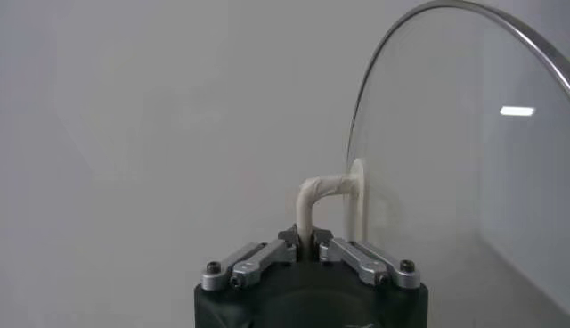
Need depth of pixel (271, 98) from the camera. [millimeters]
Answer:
552 mm
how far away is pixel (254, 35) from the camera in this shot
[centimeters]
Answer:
53.7 cm
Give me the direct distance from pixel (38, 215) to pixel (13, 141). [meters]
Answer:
0.170 m
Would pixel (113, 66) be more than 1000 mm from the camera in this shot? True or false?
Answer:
False
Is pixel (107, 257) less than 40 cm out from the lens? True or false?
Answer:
False
